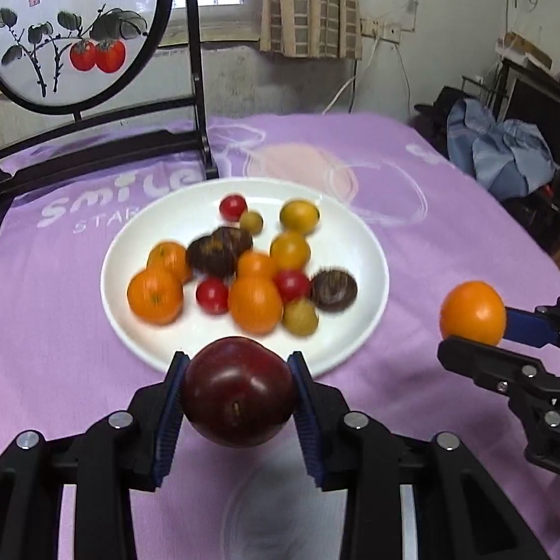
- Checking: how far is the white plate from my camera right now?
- 0.28 m
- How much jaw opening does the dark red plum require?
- 0.04 m
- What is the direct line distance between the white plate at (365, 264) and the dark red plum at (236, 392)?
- 0.23 m
